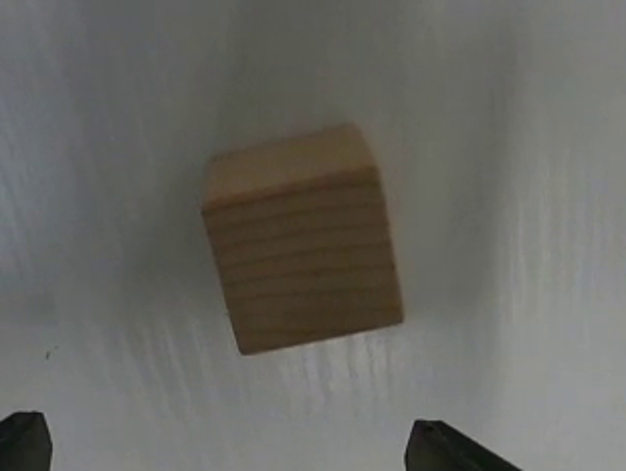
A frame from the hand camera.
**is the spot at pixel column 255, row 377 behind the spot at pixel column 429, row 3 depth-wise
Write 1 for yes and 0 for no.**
1

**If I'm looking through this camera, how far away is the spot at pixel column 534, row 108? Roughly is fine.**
16 cm

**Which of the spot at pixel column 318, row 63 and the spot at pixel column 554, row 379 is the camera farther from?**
the spot at pixel column 554, row 379

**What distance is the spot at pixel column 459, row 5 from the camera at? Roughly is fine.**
15 cm

